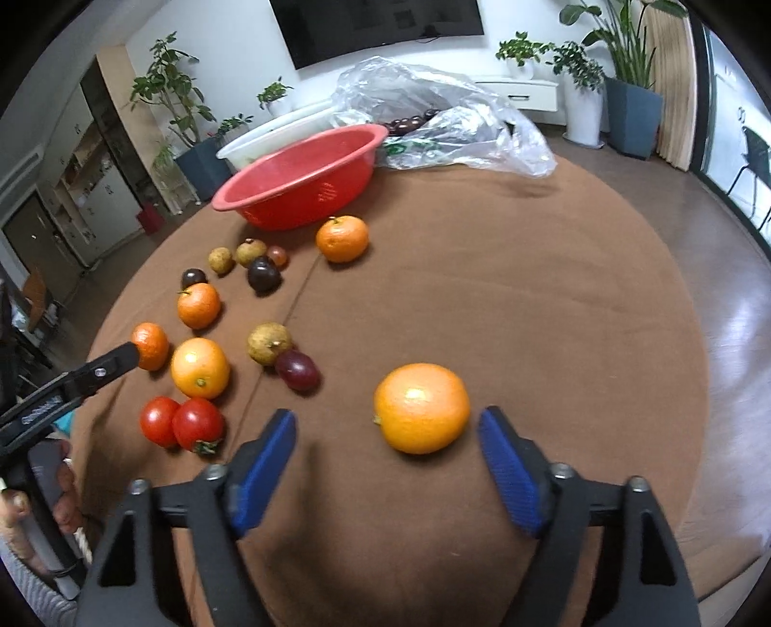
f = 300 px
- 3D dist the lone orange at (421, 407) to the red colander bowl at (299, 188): 0.194 m
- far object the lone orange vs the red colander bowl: the red colander bowl
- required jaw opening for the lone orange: 0.037 m
